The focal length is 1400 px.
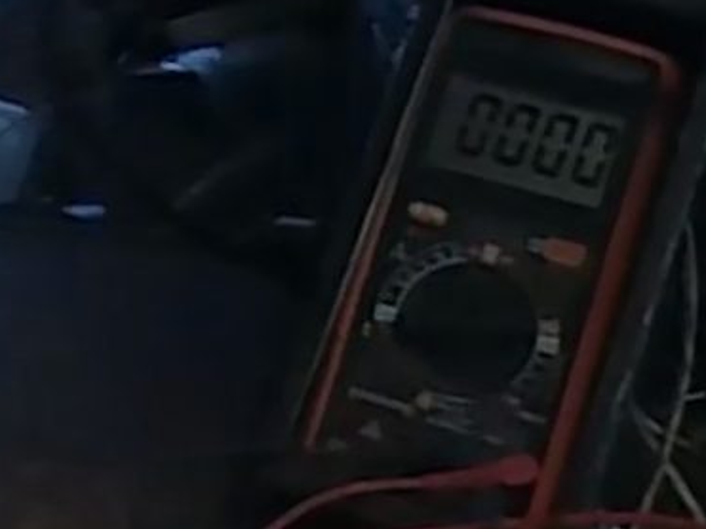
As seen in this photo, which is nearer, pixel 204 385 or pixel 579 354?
pixel 579 354

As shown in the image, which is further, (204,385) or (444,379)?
(204,385)

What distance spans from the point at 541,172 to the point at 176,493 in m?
0.165

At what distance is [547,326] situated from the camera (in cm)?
46.8

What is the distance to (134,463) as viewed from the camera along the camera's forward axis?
19.06 inches

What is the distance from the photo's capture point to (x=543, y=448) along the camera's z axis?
454mm

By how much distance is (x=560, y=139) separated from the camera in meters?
0.483

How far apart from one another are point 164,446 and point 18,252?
140 millimetres

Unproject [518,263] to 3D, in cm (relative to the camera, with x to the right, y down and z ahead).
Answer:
(5.5, 0.0, 47.4)

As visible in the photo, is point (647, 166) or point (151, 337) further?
point (151, 337)

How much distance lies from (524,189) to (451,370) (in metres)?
0.067

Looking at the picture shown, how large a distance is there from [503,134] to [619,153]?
39 millimetres

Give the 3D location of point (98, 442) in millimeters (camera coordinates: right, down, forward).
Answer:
(-90, 63, 491)

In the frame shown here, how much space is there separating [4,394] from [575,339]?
206 mm

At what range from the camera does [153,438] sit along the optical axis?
49.5cm

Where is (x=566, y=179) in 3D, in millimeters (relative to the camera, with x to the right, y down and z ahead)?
(72, -28, 479)

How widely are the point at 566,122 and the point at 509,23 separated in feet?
0.136

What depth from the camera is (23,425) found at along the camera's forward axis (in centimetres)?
49.4

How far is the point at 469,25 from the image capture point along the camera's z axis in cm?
49.6

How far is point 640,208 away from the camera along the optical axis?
475 millimetres

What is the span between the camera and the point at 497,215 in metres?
0.478
